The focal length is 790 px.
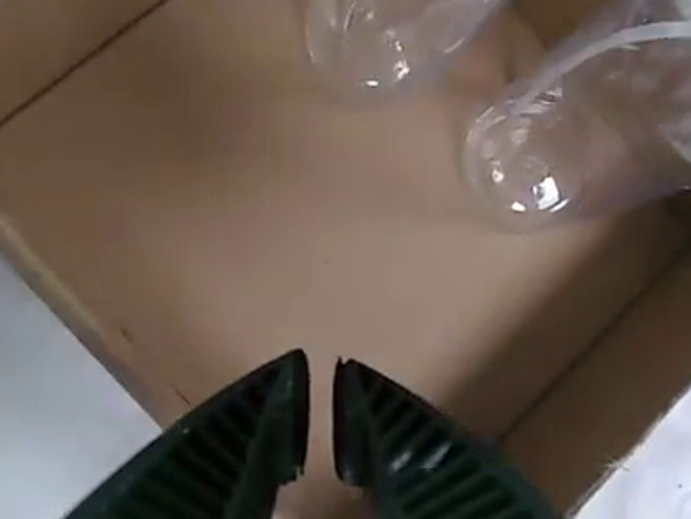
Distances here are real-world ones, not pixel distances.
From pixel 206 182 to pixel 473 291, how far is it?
0.298 ft

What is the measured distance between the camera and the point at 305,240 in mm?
247

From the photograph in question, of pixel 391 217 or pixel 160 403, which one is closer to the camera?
pixel 160 403

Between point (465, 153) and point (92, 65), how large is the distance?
11.8cm

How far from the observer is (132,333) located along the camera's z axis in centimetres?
23.1

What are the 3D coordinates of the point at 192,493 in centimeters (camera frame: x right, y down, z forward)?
(-2.0, 3.1, 10.3)

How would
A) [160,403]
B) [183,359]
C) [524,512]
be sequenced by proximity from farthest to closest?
[183,359] → [160,403] → [524,512]

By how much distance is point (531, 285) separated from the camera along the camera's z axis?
0.259m

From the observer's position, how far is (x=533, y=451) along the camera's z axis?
0.231 meters

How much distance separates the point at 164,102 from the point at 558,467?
158mm

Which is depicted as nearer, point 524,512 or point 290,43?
point 524,512

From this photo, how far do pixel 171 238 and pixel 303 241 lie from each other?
40mm

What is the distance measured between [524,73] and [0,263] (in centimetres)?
17.3

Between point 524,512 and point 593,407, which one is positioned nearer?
point 524,512

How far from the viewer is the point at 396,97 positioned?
259 millimetres

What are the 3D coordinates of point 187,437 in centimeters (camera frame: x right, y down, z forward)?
(-2.2, 2.5, 11.0)

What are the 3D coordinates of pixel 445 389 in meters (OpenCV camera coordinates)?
(0.032, 0.041, 0.249)

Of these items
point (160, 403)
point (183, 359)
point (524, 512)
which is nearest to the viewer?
point (524, 512)

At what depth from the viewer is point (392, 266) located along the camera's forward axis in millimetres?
251

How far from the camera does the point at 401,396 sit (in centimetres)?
12.4

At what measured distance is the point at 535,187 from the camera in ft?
0.843

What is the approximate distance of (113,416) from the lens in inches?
9.03

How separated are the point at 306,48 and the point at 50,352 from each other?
0.399 feet
